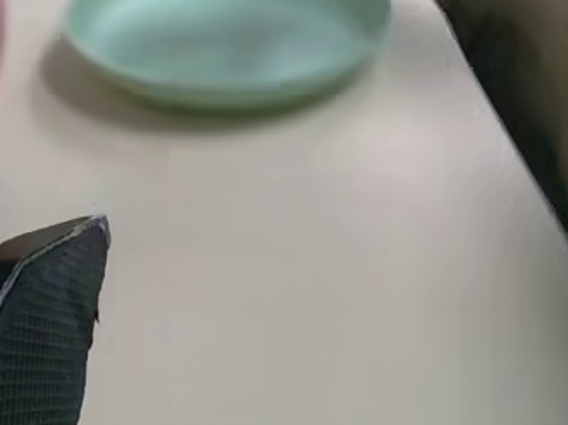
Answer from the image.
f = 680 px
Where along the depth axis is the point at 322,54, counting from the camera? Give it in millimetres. 404 mm
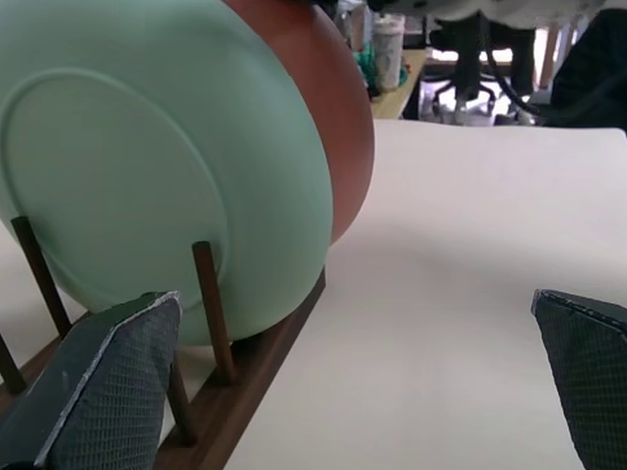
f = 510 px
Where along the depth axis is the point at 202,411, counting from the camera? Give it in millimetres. 239 mm
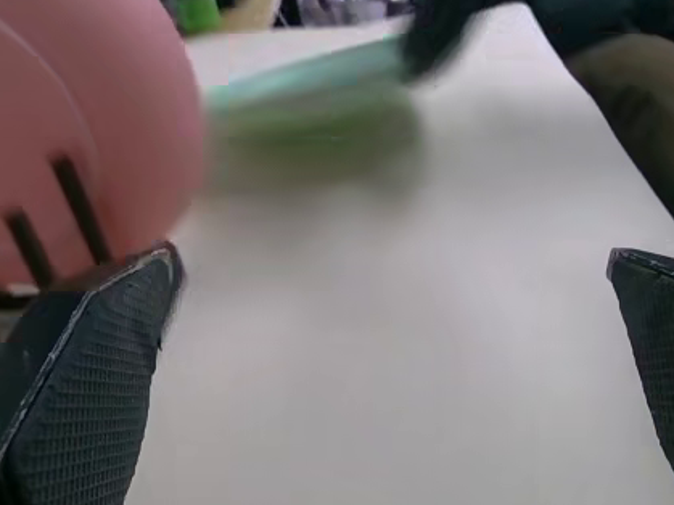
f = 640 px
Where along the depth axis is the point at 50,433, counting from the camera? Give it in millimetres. 63 mm
